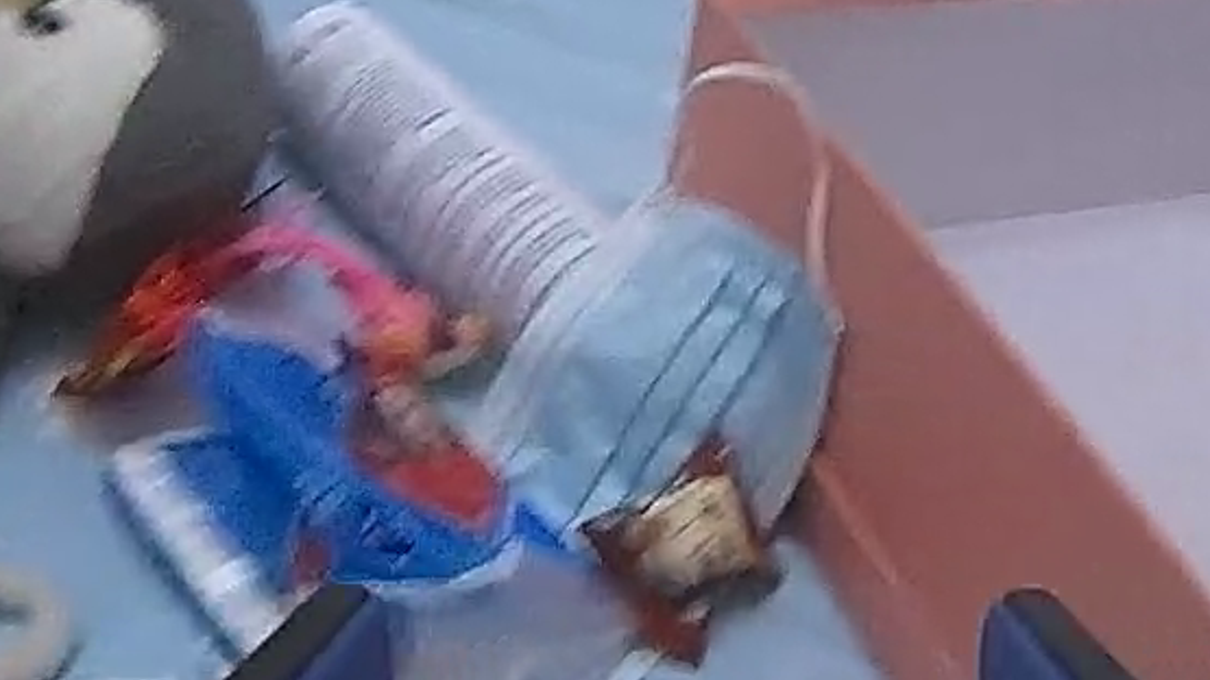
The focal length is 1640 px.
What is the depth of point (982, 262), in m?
0.641
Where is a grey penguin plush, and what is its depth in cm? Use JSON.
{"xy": [81, 110], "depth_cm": 47.1}
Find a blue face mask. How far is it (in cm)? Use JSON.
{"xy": [687, 336], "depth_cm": 49.6}
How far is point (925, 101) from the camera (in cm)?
60.6
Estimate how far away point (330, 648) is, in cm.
12.6
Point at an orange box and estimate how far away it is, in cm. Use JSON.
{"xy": [1171, 238], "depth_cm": 67.7}
